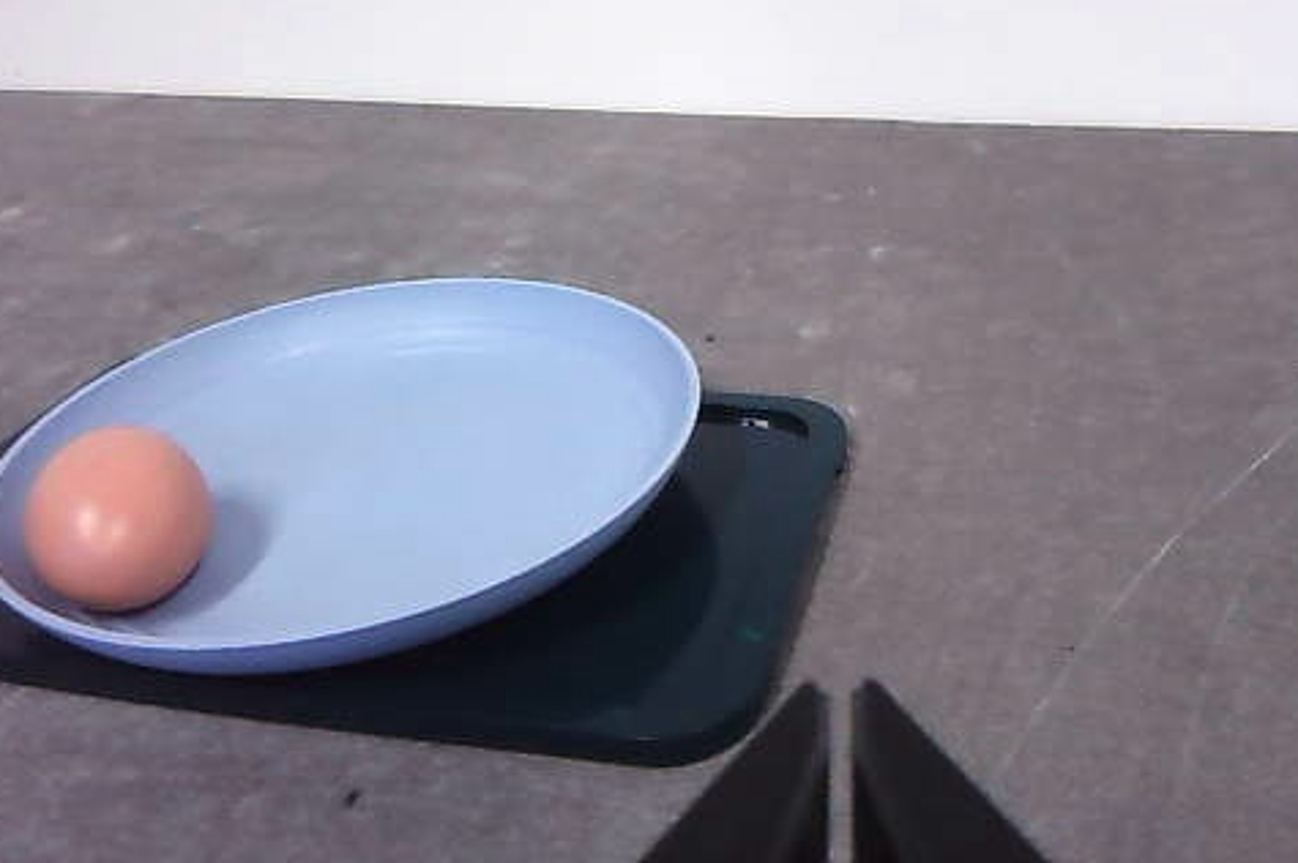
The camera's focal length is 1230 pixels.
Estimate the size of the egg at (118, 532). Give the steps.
Actual size ~ 5.2 cm
Edges: (118, 424), (118, 610)
Apparent size = 610 - 424 = 186 px
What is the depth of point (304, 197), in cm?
61.8
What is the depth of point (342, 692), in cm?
30.3
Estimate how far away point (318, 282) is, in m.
0.528
